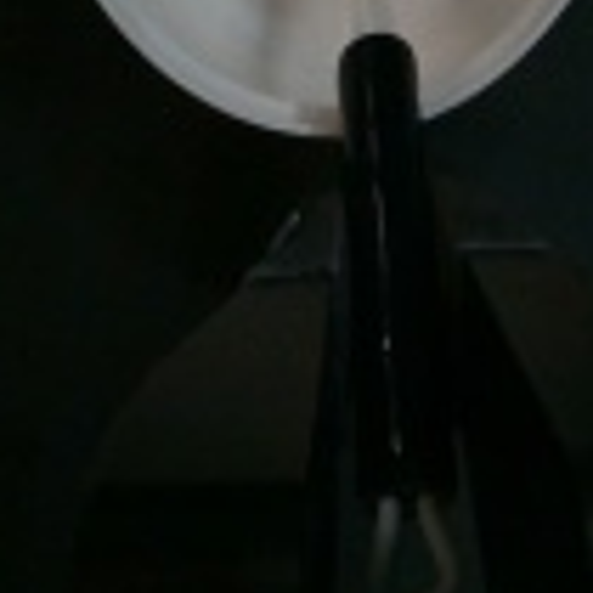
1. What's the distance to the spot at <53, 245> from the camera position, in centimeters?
That's 21.9 centimeters.
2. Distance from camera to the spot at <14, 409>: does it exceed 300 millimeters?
No
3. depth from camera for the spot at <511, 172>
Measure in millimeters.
I'd estimate 216 millimeters.
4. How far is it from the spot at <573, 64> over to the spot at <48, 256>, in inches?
Looks like 5.3 inches.
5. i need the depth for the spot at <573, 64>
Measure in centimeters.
21.4 centimeters.
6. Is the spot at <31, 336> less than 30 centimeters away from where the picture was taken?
Yes
